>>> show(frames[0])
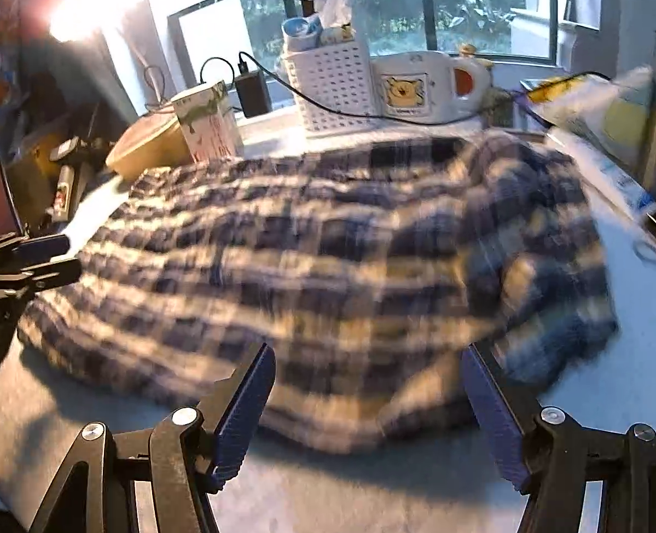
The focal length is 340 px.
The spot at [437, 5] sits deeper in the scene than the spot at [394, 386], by 1254 millimetres.
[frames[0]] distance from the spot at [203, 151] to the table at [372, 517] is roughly 442 millimetres
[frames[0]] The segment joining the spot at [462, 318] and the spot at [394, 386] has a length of 46 millimetres.
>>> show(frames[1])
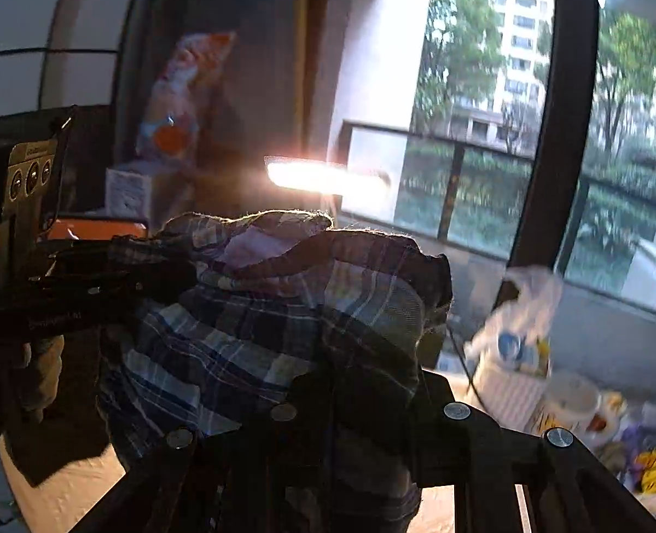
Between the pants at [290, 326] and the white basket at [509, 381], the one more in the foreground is the pants.
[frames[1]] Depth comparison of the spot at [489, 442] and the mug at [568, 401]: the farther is the mug at [568, 401].
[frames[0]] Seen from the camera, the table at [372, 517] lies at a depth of 119 millimetres.
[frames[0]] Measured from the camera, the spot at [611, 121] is 188 millimetres away.
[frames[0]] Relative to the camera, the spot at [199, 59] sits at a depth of 1788 millimetres.
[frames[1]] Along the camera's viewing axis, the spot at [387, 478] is 82 millimetres out.
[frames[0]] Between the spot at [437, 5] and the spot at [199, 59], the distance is 1510 millimetres.
